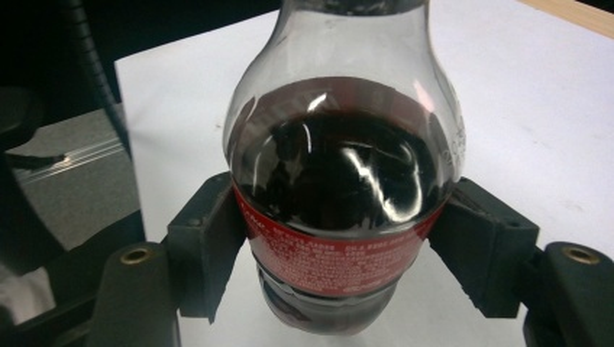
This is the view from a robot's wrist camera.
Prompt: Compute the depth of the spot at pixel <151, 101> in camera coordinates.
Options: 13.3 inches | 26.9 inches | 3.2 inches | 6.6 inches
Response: 13.3 inches

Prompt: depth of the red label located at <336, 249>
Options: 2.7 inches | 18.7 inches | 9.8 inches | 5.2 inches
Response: 2.7 inches

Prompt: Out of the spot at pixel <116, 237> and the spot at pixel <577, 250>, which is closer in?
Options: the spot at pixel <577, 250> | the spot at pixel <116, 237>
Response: the spot at pixel <577, 250>

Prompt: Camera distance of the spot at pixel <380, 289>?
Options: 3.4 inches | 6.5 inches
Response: 3.4 inches

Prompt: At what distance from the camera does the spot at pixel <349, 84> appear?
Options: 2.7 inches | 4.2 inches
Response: 2.7 inches

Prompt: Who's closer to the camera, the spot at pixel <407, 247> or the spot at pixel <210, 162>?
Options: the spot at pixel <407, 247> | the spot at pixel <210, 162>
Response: the spot at pixel <407, 247>

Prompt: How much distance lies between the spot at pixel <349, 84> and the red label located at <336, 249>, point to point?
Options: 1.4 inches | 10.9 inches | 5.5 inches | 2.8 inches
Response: 1.4 inches

